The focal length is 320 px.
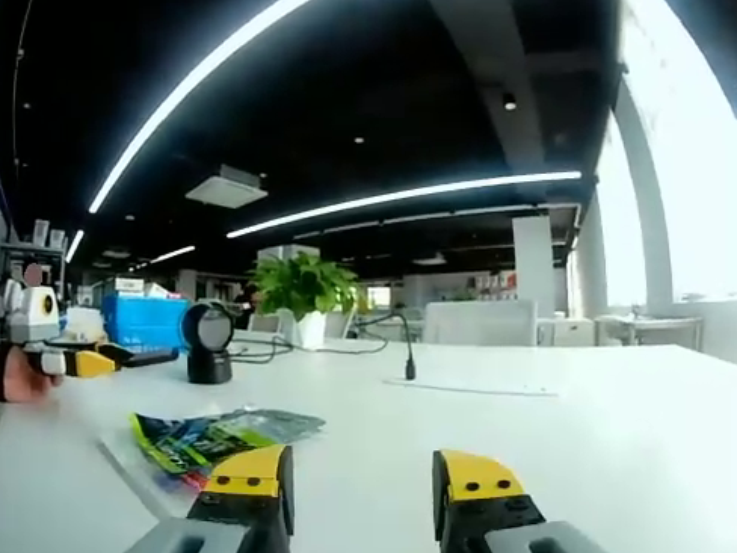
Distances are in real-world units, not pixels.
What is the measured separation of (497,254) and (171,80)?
16.957 feet

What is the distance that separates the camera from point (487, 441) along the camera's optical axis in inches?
10.19

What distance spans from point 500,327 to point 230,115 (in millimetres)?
3097

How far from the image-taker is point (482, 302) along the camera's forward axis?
1.153 m

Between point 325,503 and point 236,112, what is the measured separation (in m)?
3.353

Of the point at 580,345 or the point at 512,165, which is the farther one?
the point at 512,165

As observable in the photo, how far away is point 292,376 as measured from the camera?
0.554 meters

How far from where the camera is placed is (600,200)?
3312 mm

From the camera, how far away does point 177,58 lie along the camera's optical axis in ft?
5.900

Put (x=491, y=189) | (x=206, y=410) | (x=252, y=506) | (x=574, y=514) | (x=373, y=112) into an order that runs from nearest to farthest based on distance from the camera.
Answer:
(x=252, y=506) → (x=574, y=514) → (x=206, y=410) → (x=373, y=112) → (x=491, y=189)

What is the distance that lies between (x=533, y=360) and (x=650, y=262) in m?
2.031

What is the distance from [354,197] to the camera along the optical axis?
14.900 feet

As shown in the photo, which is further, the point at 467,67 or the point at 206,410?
the point at 467,67

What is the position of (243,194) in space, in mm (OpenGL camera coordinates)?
(-1727, 1160, -4120)

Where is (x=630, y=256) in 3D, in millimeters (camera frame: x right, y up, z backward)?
(2463, 241, -2275)

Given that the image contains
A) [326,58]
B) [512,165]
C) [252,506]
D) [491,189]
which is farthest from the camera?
[491,189]

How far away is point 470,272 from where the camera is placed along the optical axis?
517.7 centimetres

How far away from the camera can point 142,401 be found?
327 mm

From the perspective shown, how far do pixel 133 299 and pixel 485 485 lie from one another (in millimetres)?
824

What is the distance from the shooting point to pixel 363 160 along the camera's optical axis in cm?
370.4

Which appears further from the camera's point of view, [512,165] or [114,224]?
[114,224]

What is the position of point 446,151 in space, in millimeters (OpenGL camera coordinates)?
(886, 1450, -3433)

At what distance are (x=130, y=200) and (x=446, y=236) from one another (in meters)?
5.377
